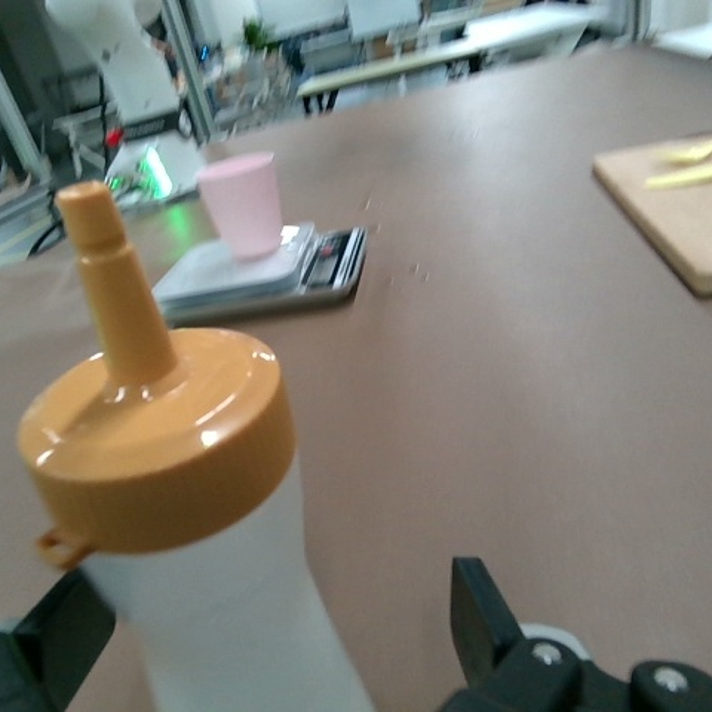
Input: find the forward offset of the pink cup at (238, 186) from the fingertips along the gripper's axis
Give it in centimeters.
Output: About 36.9 cm, forward only.
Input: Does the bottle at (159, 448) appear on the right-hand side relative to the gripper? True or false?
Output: False.
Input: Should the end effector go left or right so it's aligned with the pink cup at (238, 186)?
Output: Pretty sure it's left.
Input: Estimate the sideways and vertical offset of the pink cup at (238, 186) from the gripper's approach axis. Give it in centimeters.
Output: The gripper should go 6.4 cm left and 17.2 cm up.
